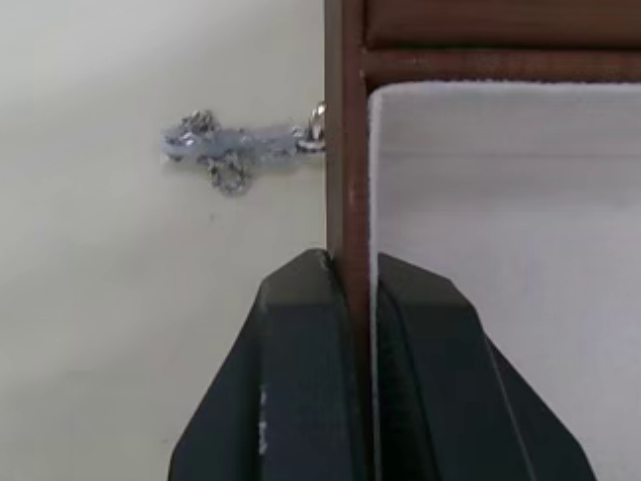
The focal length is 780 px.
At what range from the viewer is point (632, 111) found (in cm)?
11.0

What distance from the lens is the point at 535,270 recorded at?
0.401 ft

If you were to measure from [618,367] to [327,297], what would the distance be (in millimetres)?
66

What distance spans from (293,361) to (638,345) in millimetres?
75

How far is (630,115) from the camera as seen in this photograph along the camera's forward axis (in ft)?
0.36

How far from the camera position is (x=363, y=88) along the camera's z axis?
88 mm

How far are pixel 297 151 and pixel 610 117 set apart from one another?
11.9 cm

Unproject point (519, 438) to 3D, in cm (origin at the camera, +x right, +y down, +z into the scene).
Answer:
(1.6, 1.6, 6.5)

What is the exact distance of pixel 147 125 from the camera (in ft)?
0.71

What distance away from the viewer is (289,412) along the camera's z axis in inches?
2.56

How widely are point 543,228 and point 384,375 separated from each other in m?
0.06

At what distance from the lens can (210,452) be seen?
65mm

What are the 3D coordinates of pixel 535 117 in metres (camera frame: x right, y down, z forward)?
(0.030, -0.017, 0.109)

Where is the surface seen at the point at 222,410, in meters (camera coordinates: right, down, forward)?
(-0.009, 0.015, 0.068)

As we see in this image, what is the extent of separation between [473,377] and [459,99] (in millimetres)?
43

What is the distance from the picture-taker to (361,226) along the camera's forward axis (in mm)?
85

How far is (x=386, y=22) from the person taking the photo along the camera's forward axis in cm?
8.9

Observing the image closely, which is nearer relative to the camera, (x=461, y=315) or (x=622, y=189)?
(x=461, y=315)

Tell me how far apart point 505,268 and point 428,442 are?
0.06 meters
